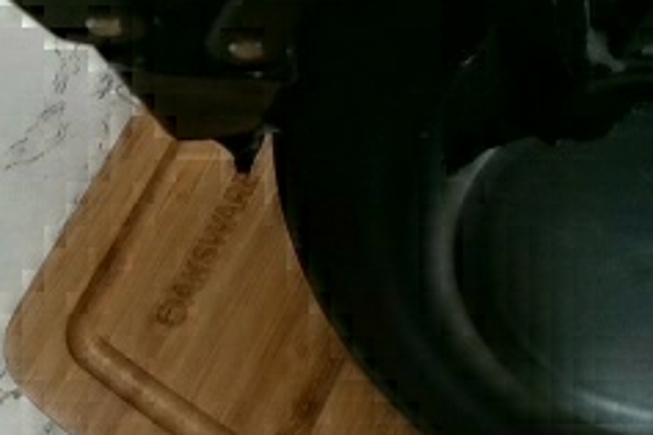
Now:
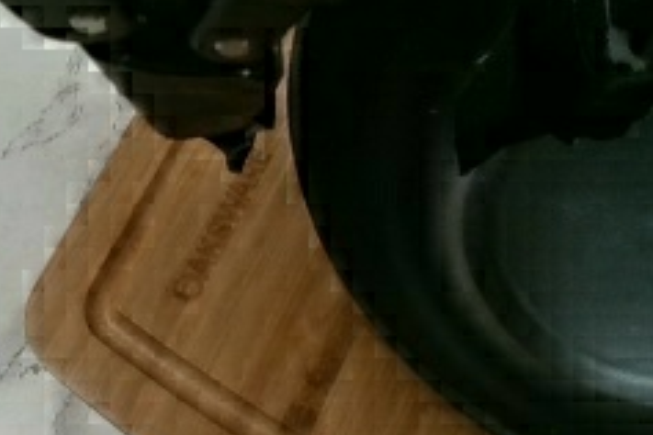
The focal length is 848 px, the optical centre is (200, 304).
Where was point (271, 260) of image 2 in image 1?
[257, 285]
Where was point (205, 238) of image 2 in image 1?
[189, 262]
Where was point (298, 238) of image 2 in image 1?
[285, 263]
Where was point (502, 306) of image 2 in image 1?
[492, 335]
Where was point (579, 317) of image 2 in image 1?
[571, 347]
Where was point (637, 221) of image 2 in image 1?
[630, 249]
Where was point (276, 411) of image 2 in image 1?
out of view
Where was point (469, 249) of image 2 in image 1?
[458, 276]
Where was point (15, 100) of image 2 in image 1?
out of view
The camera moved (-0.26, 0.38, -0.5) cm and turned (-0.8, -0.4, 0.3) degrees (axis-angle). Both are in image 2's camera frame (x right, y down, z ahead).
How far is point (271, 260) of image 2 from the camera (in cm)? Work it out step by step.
Match in image 1: (257, 285)
Lens distortion: small
With the camera's turn undone = (257, 285) rotated by (0.8, 0.4, -0.3) degrees = (263, 273)
Shift in y = 273 - 260 = 13 px
Pixels from centre = 273 - 304 = -31 px
Depth = (focal length * move down - pixels from centre * move ahead) / shift = (848 * 0.38 - (-31) * (-0.5)) / 13 = (322.24 - 15.5) / 13 = 306.74 / 13 = 23.6 cm
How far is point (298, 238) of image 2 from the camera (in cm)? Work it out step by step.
Match in image 1: (285, 263)
Lens distortion: small
With the camera's turn undone = (285, 263) rotated by (0.8, 0.4, -0.3) degrees = (291, 251)
Shift in y = 251 - 238 = 13 px
Pixels from centre = 251 - 304 = -53 px
Depth = (focal length * move down - pixels from centre * move ahead) / shift = (848 * 0.38 - (-53) * (-0.5)) / 13 = (322.24 - 26.5) / 13 = 295.74 / 13 = 22.7 cm
